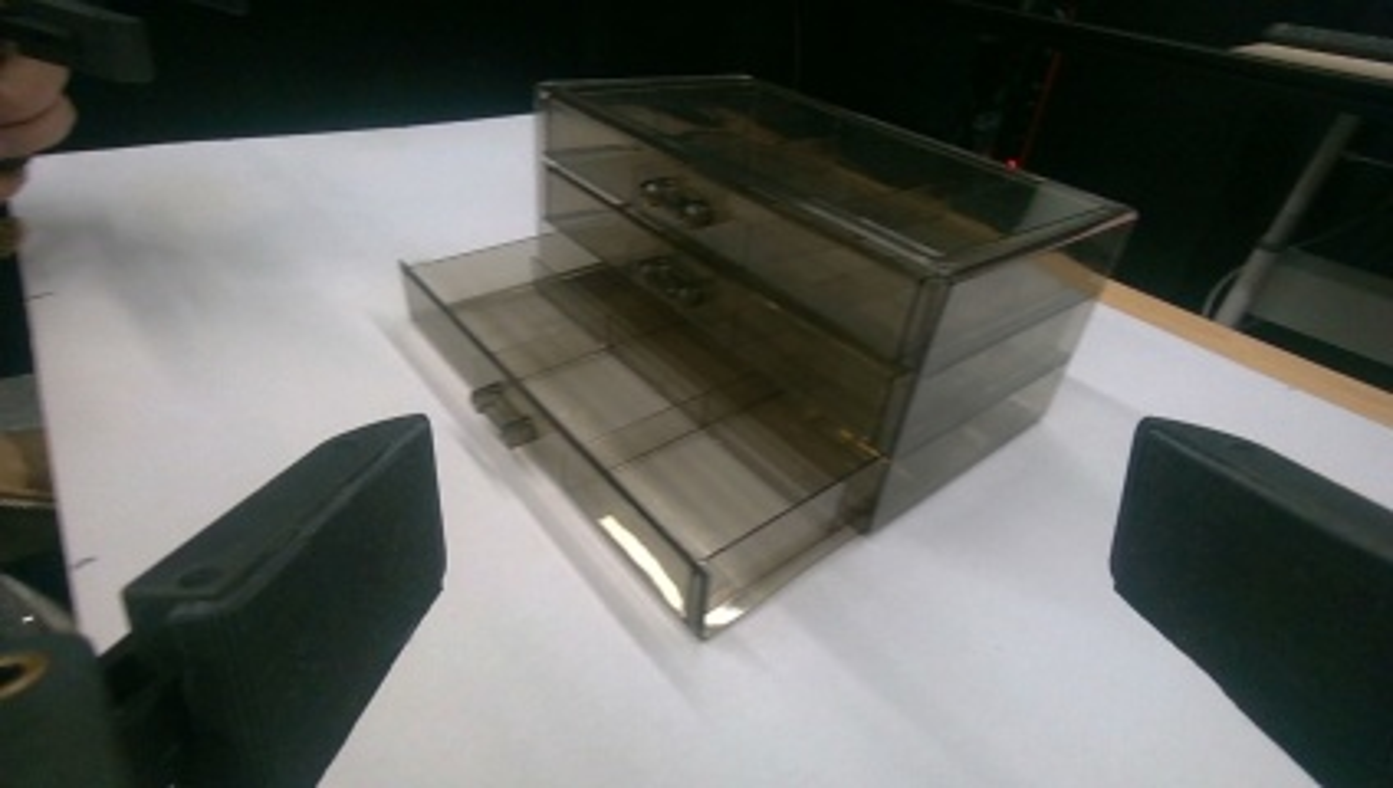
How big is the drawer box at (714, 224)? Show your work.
True size: about 24.9 cm
Edge pixels: (572, 82), (960, 470)
Size in the image = sqrt((960 - 572)^2 + (470 - 82)^2) = 549 px
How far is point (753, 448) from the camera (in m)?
0.286
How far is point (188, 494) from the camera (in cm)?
24.4
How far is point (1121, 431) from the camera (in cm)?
33.4
